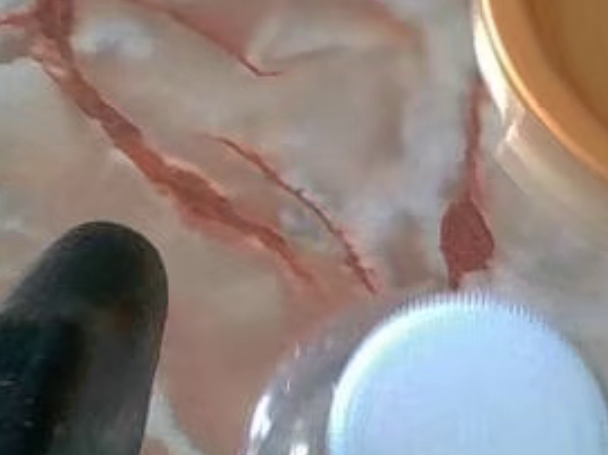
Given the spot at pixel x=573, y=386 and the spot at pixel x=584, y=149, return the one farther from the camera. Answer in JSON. {"answer": "spot at pixel x=584, y=149"}
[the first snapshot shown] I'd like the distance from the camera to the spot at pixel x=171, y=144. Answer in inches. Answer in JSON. {"answer_in": 10.2}
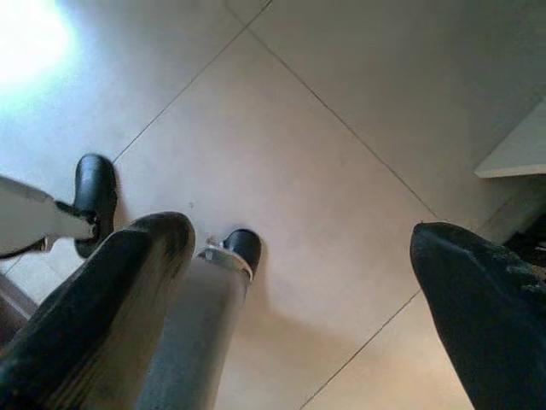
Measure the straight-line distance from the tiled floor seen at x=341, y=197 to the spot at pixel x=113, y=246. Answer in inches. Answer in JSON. {"answer_in": 22.6}
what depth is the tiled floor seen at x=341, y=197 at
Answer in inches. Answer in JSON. {"answer_in": 24.6}
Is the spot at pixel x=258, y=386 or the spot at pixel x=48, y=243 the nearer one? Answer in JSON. {"answer": "spot at pixel x=48, y=243"}
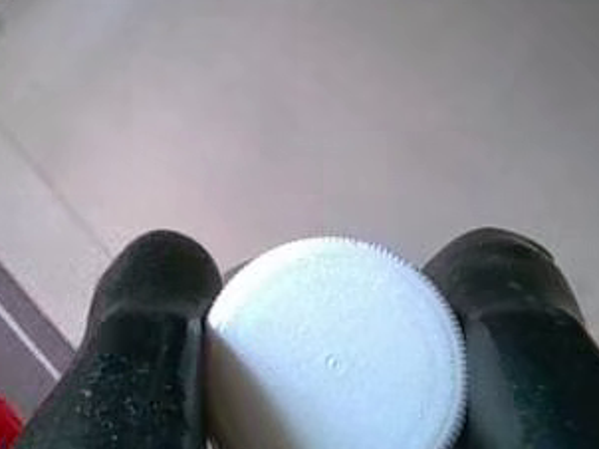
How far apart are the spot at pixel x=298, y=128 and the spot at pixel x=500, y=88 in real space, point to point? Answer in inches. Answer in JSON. {"answer_in": 6.6}
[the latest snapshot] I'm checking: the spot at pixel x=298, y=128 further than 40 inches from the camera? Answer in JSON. {"answer": false}
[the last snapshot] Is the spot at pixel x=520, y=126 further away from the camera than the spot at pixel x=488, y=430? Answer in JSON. {"answer": true}
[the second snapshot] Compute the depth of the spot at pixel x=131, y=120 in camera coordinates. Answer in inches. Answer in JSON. {"answer_in": 24.5}
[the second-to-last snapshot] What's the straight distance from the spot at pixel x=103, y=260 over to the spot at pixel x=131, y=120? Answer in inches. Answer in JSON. {"answer_in": 24.4}
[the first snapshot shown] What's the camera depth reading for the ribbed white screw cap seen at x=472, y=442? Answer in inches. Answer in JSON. {"answer_in": 3.4}
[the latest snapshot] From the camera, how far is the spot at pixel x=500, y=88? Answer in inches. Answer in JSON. {"answer_in": 25.4}
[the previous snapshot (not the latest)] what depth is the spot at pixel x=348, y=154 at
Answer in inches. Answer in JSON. {"answer_in": 24.3}
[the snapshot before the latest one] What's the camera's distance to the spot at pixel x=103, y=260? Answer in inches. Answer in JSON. {"answer_in": 2.6}
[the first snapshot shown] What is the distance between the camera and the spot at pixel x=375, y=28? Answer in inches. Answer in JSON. {"answer_in": 10.6}
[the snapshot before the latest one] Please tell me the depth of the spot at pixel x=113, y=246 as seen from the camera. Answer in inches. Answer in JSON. {"answer_in": 2.8}
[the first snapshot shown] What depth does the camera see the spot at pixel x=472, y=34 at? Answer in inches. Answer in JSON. {"answer_in": 10.5}
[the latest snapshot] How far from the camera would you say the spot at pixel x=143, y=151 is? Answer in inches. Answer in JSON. {"answer_in": 28.2}
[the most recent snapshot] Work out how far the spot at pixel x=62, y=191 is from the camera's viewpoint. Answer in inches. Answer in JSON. {"answer_in": 28.8}
